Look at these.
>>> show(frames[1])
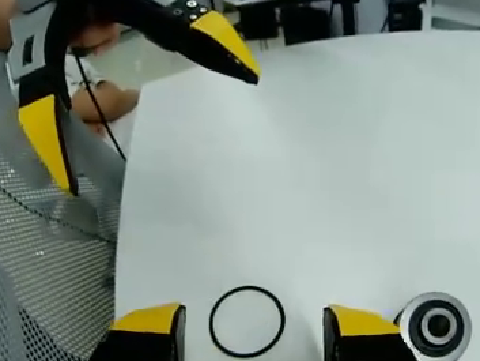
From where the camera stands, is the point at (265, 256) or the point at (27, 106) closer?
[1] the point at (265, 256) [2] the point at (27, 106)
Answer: [2] the point at (27, 106)
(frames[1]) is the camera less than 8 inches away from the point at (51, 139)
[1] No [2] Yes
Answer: [2] Yes
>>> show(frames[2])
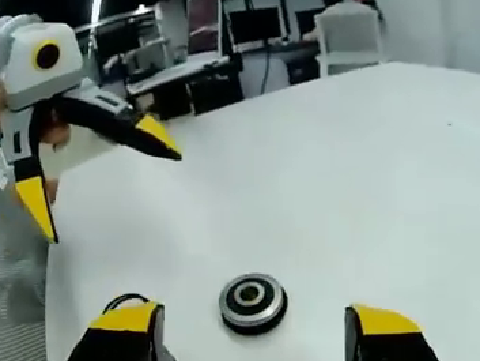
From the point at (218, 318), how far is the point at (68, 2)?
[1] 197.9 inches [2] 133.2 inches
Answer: [1] 197.9 inches
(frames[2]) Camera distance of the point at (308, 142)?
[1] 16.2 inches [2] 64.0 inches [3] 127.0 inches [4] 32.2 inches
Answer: [1] 16.2 inches
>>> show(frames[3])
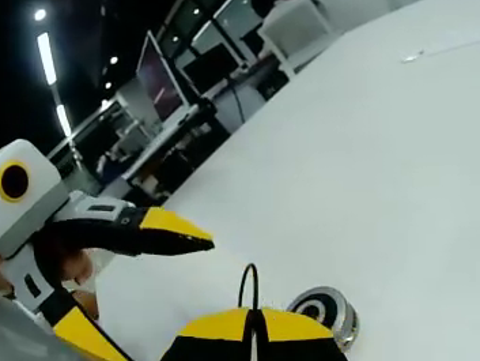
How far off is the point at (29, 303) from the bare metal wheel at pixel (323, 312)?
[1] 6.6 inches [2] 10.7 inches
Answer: [1] 6.6 inches
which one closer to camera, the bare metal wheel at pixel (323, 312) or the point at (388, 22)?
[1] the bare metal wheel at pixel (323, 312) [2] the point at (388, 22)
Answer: [1] the bare metal wheel at pixel (323, 312)
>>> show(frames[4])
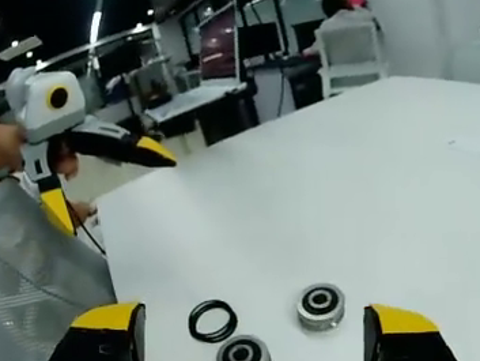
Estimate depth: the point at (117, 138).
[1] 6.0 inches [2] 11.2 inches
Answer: [2] 11.2 inches
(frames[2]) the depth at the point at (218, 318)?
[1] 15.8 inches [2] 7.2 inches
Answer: [2] 7.2 inches
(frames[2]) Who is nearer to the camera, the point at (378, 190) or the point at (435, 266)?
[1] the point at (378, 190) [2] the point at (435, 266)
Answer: [2] the point at (435, 266)
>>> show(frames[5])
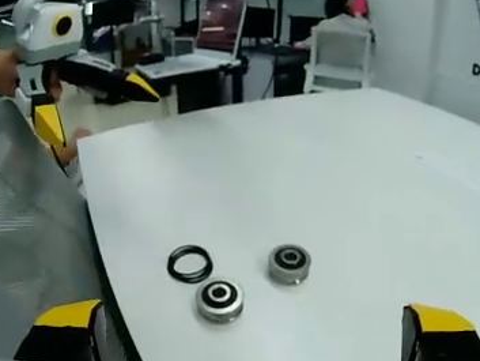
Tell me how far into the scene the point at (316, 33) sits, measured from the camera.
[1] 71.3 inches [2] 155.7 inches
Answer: [1] 71.3 inches
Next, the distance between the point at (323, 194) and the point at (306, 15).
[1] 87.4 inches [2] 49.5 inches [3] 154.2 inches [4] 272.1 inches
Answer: [3] 154.2 inches
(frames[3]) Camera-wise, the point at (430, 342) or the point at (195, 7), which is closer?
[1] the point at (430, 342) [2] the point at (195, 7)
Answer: [1] the point at (430, 342)
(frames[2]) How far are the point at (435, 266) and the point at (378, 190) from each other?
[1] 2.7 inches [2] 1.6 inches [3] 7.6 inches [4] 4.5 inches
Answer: [4] 4.5 inches
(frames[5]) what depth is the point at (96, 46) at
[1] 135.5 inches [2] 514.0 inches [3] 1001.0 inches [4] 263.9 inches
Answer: [1] 135.5 inches
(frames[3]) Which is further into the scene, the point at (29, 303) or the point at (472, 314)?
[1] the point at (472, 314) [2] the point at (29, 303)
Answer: [2] the point at (29, 303)
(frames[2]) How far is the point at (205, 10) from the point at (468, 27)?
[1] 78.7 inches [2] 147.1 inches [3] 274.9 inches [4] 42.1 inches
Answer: [1] 78.7 inches
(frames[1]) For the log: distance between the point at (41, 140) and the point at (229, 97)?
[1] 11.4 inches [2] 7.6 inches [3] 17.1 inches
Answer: [1] 11.4 inches
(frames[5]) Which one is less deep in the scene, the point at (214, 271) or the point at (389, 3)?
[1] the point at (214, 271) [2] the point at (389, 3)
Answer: [1] the point at (214, 271)
